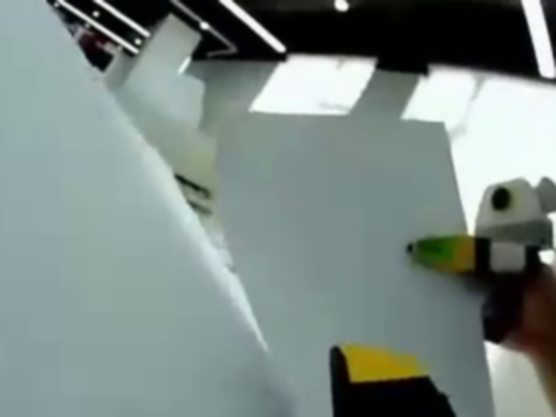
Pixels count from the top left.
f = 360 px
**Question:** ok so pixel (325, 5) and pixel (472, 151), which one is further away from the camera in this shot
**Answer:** Pixel (325, 5).

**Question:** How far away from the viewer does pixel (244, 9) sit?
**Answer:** 4.07 metres.

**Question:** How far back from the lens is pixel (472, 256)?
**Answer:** 0.23 metres.

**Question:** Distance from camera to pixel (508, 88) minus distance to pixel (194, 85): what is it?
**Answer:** 1.43 metres.

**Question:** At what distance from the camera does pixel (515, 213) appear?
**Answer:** 0.27 metres.

